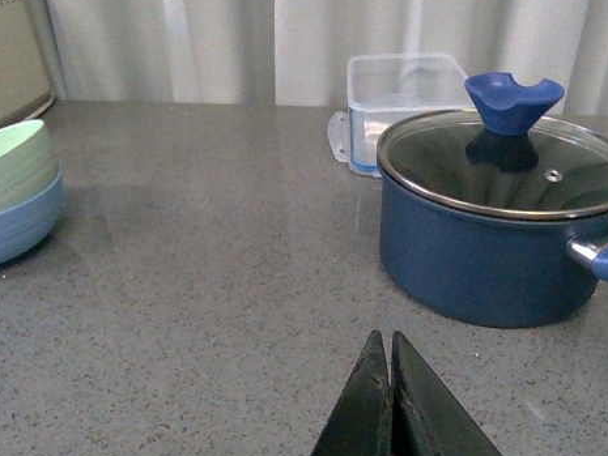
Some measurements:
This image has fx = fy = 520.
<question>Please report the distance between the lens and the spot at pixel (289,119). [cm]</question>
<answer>70.7</answer>
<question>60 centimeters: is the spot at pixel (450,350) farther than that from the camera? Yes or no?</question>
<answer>No.</answer>
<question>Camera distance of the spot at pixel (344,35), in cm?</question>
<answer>70.4</answer>
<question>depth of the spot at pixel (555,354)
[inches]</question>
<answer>12.4</answer>
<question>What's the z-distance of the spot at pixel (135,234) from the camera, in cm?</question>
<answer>45.4</answer>
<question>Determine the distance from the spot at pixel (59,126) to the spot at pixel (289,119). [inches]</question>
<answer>12.0</answer>
